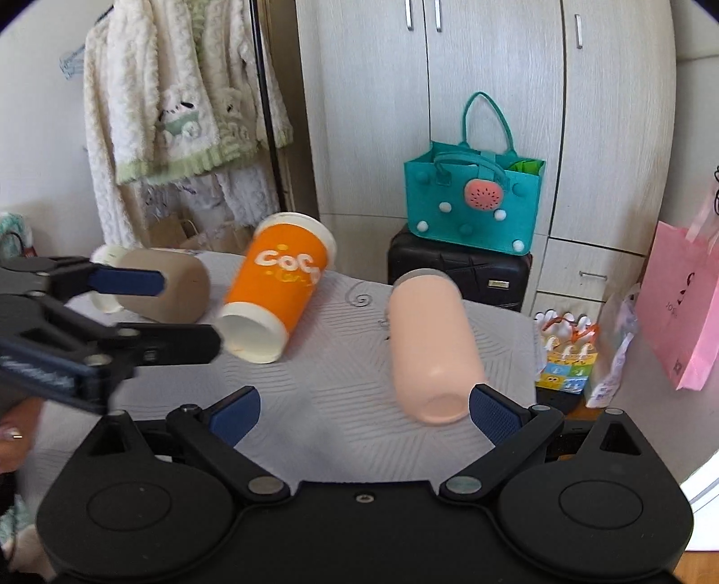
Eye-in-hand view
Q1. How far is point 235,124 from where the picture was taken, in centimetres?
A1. It's roughly 72.9cm from the lens.

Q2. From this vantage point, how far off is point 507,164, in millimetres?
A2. I'd estimate 694mm.

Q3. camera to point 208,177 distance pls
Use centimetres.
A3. That's 115.3cm.

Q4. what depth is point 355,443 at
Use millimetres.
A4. It's roughly 211mm from the lens.

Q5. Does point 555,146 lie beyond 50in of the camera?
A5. no

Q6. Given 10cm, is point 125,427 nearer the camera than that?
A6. yes

